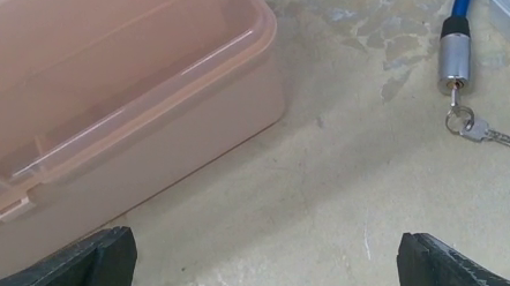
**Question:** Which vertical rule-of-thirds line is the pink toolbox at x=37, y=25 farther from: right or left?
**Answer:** right

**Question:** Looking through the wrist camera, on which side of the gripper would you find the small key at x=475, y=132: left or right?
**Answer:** right

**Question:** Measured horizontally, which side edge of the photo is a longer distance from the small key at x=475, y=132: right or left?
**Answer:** left

